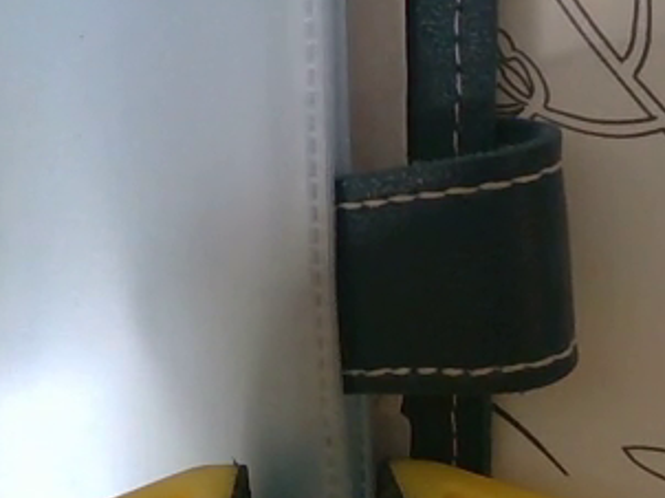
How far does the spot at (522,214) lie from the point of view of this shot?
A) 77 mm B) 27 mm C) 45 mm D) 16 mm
A
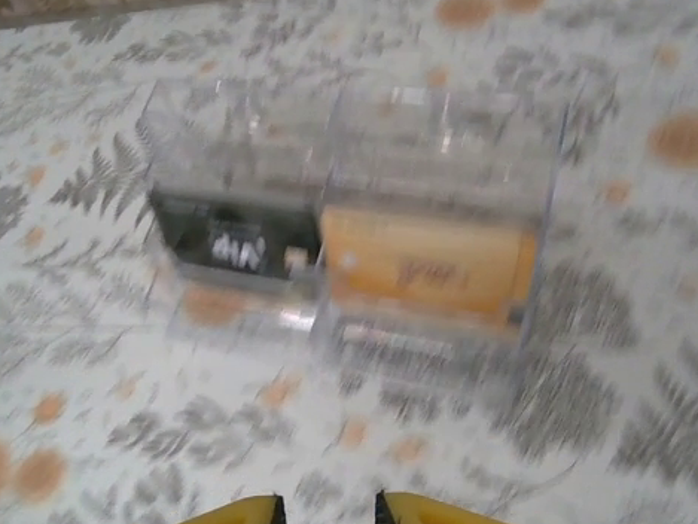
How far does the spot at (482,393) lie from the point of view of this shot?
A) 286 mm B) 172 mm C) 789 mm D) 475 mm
A
